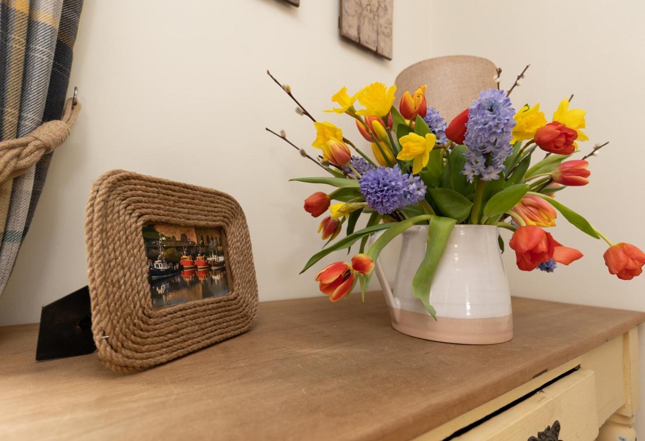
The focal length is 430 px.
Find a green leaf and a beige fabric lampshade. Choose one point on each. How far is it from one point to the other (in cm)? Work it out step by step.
Green leaf: at (431, 260), depth ≈ 61.3 cm
Beige fabric lampshade: at (449, 81), depth ≈ 91.2 cm
Offset across the image ≈ 36.6 cm
Depth offset = 91.2 - 61.3 = 29.9 cm
Total distance = √(offset across the image² + depth offset²) = √(36.6² + 29.9²) = 47.3 cm
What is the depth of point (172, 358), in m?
0.537
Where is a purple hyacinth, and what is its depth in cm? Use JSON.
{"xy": [488, 134], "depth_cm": 55.1}
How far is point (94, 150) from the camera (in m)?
0.766
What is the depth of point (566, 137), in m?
0.559
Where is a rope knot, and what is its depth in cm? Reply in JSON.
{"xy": [52, 134], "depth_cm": 60.1}
